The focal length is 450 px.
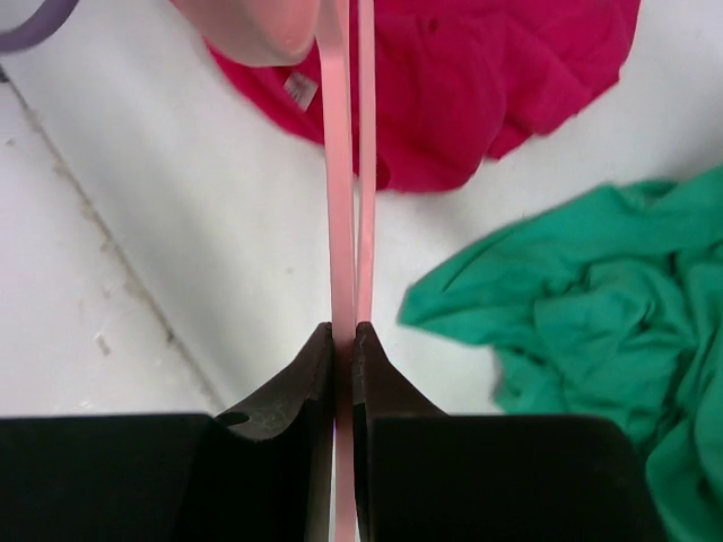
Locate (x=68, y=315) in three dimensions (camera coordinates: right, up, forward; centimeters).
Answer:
(-25.6, -3.6, 38.3)

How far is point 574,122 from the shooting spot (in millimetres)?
391

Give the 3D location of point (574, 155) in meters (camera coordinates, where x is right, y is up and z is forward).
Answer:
(0.186, 0.105, 0.392)

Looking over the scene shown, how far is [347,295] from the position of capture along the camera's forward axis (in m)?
0.13

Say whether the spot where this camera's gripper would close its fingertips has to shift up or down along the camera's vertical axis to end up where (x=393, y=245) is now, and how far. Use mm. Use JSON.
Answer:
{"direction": "up", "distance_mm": 44}

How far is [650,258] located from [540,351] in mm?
125

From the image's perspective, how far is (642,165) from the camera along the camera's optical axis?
0.39 meters

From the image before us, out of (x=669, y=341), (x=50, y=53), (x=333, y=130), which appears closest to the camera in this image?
(x=333, y=130)

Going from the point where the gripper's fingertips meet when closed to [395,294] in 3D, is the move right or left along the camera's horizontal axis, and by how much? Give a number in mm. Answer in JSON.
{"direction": "right", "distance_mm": 33}

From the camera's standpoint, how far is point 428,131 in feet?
1.14

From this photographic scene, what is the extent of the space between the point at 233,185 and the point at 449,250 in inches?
7.71

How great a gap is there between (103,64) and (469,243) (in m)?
0.35

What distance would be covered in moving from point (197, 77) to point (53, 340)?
10.22 inches

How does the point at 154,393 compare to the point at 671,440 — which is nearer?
the point at 671,440

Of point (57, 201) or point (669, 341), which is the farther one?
point (57, 201)

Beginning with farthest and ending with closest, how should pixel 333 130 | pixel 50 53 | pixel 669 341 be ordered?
pixel 50 53, pixel 669 341, pixel 333 130

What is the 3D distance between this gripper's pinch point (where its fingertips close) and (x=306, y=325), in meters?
0.25

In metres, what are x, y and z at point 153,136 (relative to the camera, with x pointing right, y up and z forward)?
(-0.182, 0.120, 0.383)

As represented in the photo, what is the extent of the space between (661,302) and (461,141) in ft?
0.65

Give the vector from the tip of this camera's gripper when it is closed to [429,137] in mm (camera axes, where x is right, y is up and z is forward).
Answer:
(57, 127, 200)

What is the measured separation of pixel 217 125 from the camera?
0.39 meters

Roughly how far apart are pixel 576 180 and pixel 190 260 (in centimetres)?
34.6

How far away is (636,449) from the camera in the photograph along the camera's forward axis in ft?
1.19

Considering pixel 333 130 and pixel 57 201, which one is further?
pixel 57 201

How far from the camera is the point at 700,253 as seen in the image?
1.230 ft

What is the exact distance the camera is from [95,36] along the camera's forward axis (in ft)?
1.25

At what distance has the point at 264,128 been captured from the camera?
385mm
